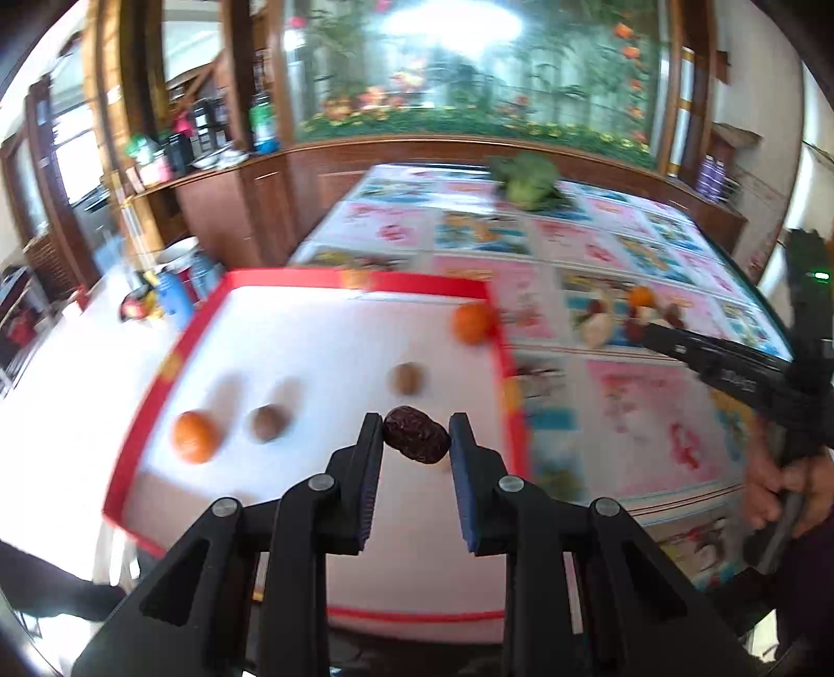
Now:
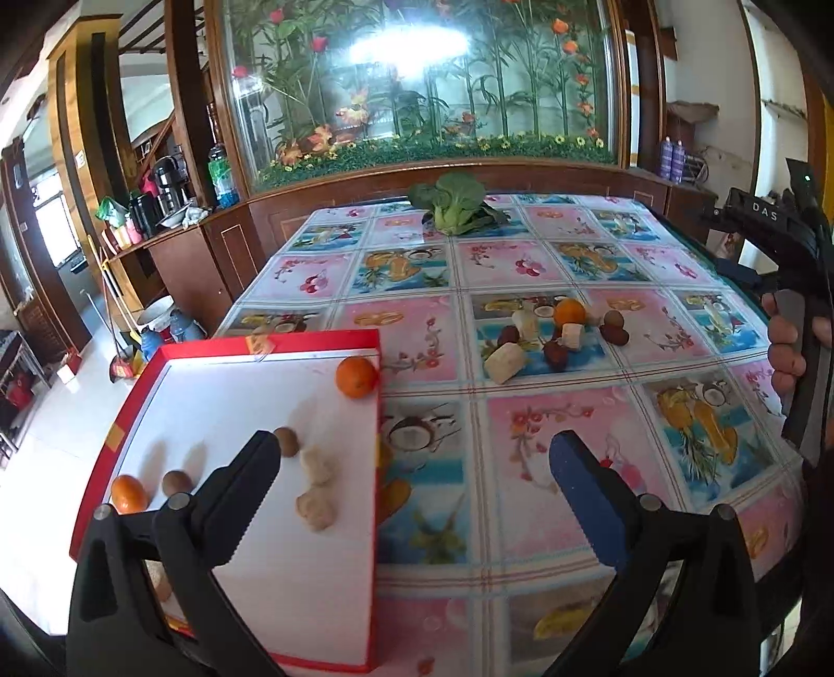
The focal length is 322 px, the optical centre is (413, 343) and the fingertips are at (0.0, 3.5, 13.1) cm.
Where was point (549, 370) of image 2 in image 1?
[628, 344]
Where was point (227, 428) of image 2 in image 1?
[322, 363]
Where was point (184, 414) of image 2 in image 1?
[263, 345]
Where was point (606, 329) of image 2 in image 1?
[670, 318]
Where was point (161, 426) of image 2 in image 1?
[232, 357]
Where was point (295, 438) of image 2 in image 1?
[419, 376]
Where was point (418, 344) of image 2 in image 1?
[514, 303]
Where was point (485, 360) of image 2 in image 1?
[577, 326]
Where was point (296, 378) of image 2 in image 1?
[400, 318]
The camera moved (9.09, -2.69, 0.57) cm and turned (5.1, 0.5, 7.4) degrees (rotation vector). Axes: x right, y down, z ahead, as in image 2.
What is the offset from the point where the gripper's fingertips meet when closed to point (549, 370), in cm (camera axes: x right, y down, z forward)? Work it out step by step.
In image 1: (628, 344)
Lens distortion: too large to triangulate
Depth by eye ≈ 26.4 cm
Right of the camera ≈ 12.0 cm
Down from the camera ≈ 2.4 cm
From the fingertips = (right, down, depth) − fingertips = (12.0, 2.4, 26.4) − (0.0, 3.5, 13.1) = (12.0, -1.1, 13.3) cm
Would the fingertips close on that exact spot? no
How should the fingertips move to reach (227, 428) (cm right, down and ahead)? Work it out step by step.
In image 1: (322, 363)
Lens distortion: too large to triangulate
Depth by eye ≈ 23.4 cm
Right of the camera ≈ -15.9 cm
Down from the camera ≈ 7.3 cm
From the fingertips = (right, down, depth) − fingertips = (-15.9, 7.3, 23.4) − (0.0, 3.5, 13.1) = (-15.9, 3.8, 10.3) cm
Would the fingertips close on that exact spot? no
